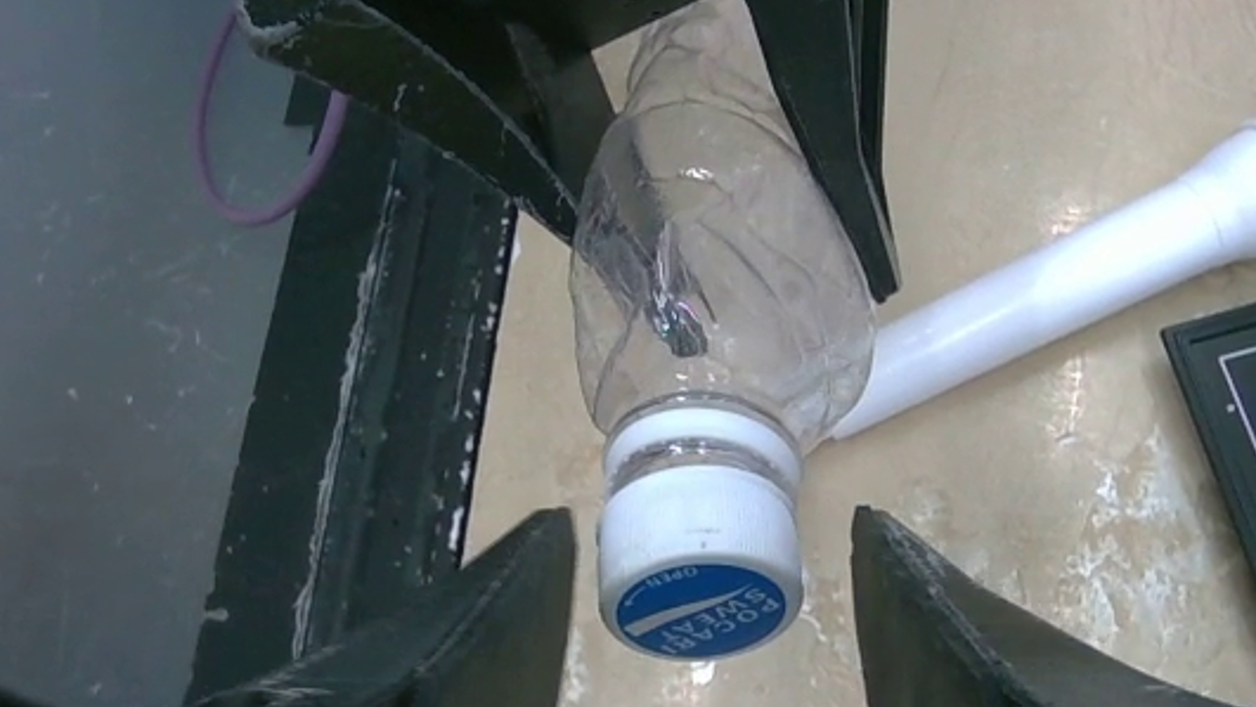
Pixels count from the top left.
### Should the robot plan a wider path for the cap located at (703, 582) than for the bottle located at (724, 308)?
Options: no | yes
no

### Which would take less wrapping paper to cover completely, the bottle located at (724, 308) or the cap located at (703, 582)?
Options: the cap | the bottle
the cap

